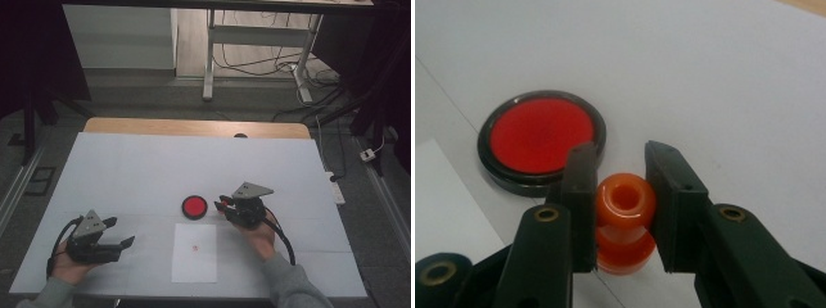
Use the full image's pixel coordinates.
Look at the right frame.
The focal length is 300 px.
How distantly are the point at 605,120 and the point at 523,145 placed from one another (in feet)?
0.177

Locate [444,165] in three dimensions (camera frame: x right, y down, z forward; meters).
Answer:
(-0.096, 0.006, 0.154)

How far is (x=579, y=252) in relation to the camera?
0.249 ft

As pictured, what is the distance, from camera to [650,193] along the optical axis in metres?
0.091

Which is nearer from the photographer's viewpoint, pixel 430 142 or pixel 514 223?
pixel 514 223

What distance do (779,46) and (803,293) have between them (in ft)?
0.791

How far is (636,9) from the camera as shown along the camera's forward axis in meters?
0.277

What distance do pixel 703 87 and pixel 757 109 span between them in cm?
3.7

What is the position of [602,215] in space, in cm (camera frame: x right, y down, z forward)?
(-0.5, 1.8, 8.8)

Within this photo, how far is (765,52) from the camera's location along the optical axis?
0.780ft

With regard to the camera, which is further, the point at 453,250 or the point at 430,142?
the point at 430,142

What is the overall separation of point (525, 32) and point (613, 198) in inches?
8.15

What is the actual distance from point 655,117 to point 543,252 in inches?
5.46

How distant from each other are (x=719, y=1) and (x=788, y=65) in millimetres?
108

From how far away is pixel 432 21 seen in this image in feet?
0.817

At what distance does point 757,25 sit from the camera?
0.874 feet

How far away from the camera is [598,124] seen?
0.528 feet

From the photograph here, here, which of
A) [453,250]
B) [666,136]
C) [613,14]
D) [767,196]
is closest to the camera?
[453,250]

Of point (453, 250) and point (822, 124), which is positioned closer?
point (453, 250)

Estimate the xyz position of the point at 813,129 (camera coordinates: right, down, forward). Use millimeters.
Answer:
(113, -14, 185)

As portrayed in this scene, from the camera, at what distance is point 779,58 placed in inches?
9.16

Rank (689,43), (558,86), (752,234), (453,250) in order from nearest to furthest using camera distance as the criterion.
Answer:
(752,234), (453,250), (558,86), (689,43)

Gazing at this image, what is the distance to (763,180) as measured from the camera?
0.159 meters
